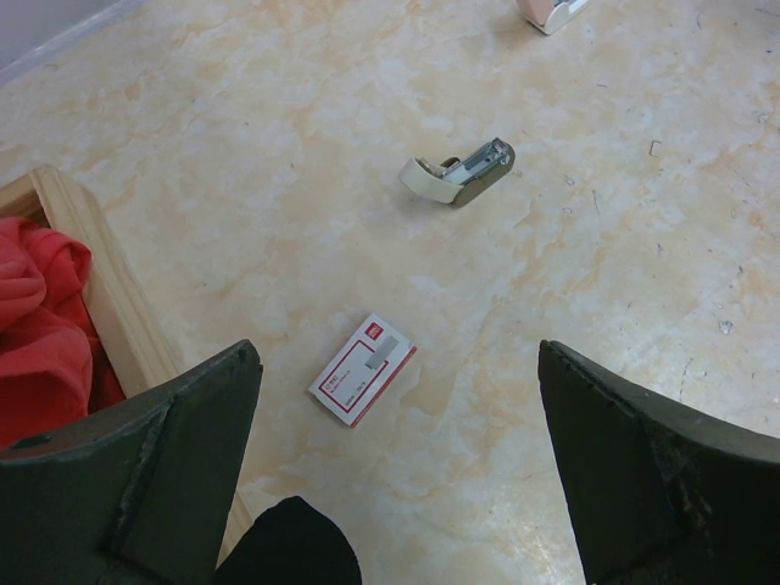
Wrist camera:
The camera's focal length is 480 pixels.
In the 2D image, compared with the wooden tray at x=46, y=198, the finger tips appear lower.
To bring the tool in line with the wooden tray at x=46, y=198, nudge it left.
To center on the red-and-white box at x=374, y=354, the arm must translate left.
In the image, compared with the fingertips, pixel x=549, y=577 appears lower.
